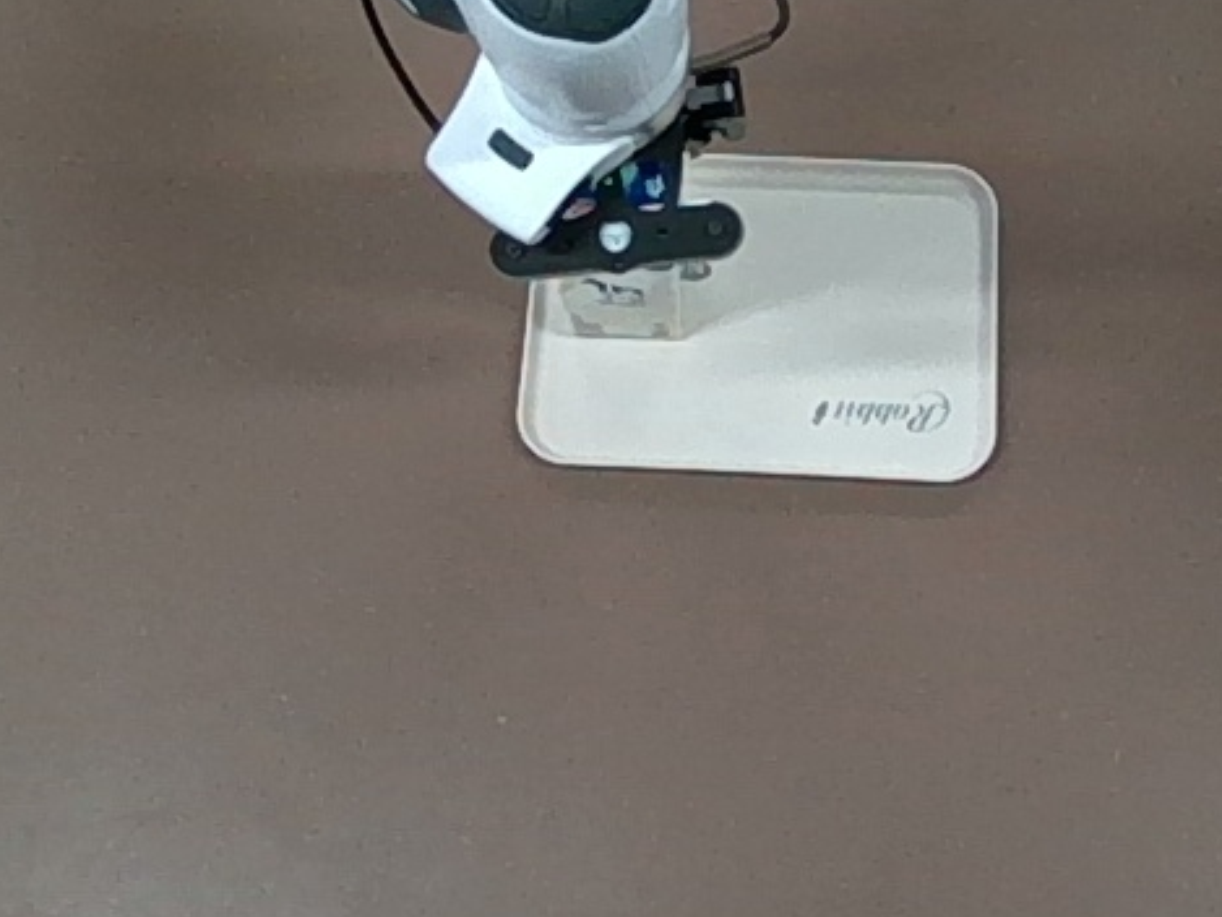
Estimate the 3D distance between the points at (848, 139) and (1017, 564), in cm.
31.1
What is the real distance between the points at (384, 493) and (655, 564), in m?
0.181
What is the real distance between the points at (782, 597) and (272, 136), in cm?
47.6
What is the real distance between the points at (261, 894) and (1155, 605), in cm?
56.5
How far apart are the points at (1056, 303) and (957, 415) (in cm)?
10.5
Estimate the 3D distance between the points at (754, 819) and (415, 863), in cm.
20.2
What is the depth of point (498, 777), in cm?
102.8
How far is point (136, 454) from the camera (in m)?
1.109
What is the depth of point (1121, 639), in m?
1.050
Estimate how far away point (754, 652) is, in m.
1.055
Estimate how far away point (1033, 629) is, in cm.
105.5
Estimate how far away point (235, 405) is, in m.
1.122
